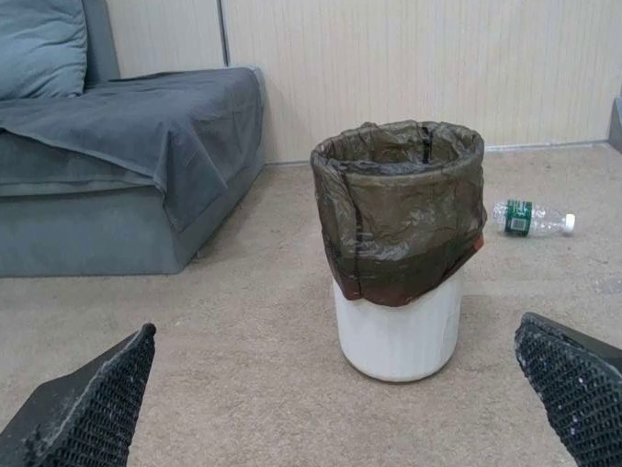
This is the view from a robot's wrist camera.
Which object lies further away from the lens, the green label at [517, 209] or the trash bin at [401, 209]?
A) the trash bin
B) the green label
B) the green label
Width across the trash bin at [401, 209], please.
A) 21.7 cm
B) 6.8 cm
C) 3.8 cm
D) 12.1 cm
A) 21.7 cm
